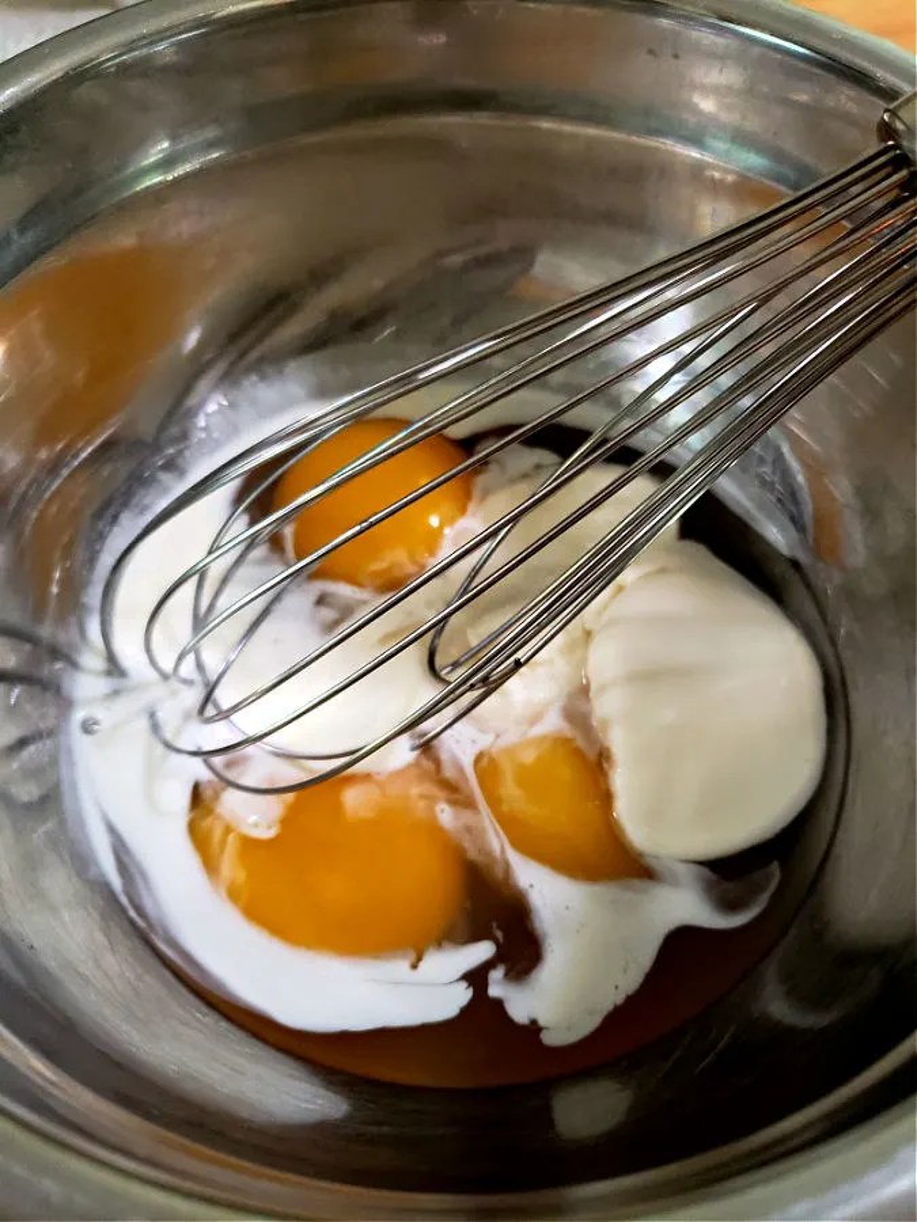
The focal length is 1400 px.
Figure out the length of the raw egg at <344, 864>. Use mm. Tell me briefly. Roughly 45 mm at its longest.
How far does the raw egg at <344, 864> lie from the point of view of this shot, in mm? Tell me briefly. The camera is 239 mm from the raw egg at <344, 864>.
